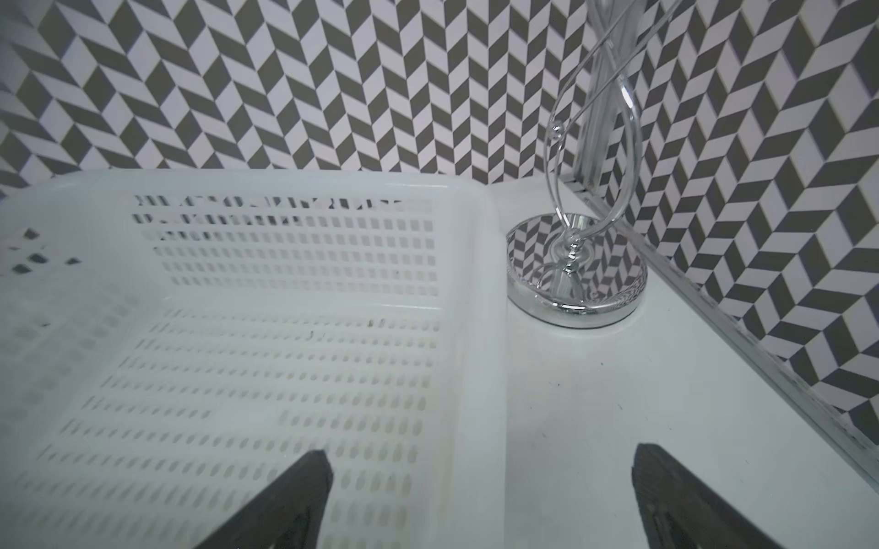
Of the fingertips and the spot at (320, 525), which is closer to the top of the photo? the fingertips
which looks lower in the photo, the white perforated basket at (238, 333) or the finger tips the finger tips
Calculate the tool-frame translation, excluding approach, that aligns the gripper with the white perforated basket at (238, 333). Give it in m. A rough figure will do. 0.19m to the left, then 0.07m down
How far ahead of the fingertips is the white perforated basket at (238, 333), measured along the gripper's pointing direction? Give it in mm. about 159mm
